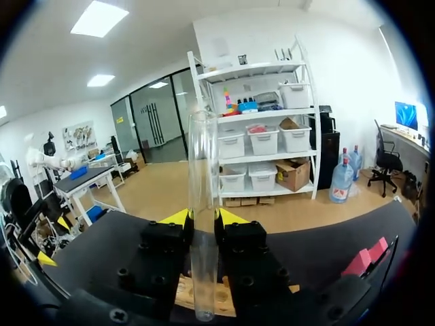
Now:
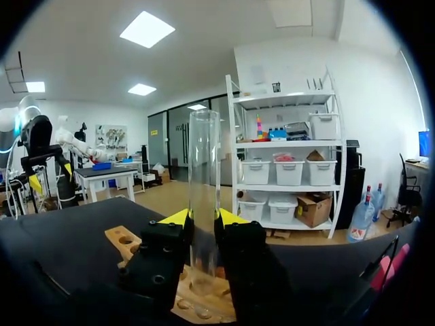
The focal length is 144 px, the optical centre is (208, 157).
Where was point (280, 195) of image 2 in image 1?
[258, 164]
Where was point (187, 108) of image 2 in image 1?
[148, 88]
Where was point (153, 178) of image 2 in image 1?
[129, 166]
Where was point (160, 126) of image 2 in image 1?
[124, 112]
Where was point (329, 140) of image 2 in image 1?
[301, 109]
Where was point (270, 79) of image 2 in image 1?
[234, 50]
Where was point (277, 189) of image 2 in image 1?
[255, 159]
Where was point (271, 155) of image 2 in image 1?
[244, 127]
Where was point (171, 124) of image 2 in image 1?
[135, 108]
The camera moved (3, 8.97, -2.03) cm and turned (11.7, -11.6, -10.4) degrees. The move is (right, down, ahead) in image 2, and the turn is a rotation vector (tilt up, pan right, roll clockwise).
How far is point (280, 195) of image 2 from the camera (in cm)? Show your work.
In image 1: (258, 164)
Lens distortion: too large to triangulate
Depth by eye ≈ 141.2 cm
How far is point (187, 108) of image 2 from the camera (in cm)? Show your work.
In image 1: (148, 88)
Lens distortion: too large to triangulate
Depth by eye ≈ 392.0 cm
